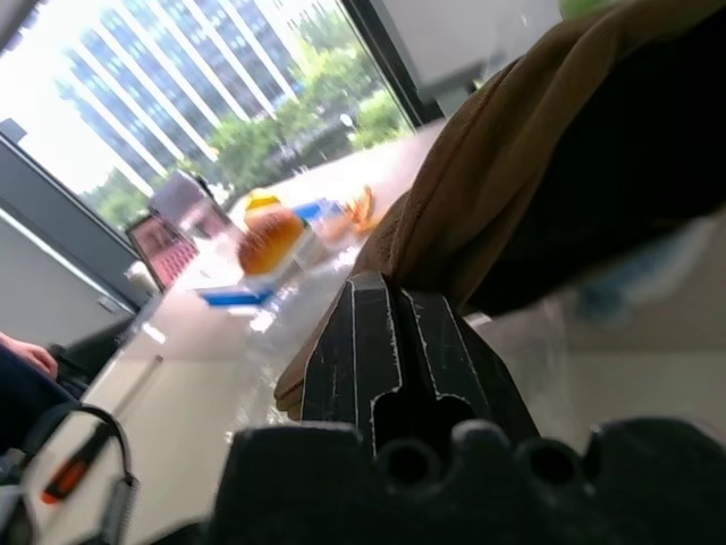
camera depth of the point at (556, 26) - 11 centimetres
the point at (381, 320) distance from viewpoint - 8 centimetres
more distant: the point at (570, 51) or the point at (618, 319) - the point at (618, 319)
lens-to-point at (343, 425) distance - 6 centimetres
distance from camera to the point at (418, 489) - 5 centimetres
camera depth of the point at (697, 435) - 6 centimetres
